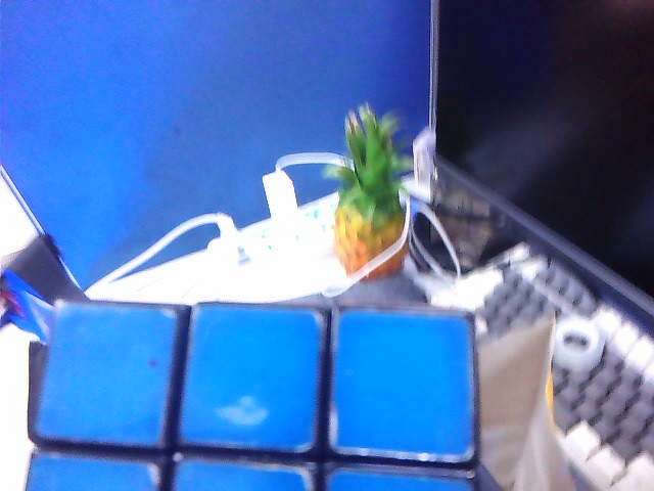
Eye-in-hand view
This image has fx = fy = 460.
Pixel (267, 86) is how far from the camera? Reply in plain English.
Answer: The range from the camera to pixel (267, 86) is 23.5 inches.
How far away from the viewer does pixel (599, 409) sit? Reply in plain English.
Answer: In camera coordinates, pixel (599, 409) has a depth of 16.5 inches.
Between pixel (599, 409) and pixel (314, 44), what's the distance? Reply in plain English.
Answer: From pixel (599, 409) to pixel (314, 44) it is 20.2 inches.
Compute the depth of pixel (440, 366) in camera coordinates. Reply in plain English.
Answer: Pixel (440, 366) has a depth from the camera of 2.7 inches.
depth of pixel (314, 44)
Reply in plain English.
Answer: In this image, the depth of pixel (314, 44) is roughly 23.5 inches.
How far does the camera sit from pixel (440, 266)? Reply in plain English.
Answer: Pixel (440, 266) lies at roughly 23.5 inches from the camera.
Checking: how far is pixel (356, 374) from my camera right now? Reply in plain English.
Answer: The depth of pixel (356, 374) is 2.7 inches.
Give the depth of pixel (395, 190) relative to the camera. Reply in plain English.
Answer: Pixel (395, 190) has a depth from the camera of 21.2 inches.
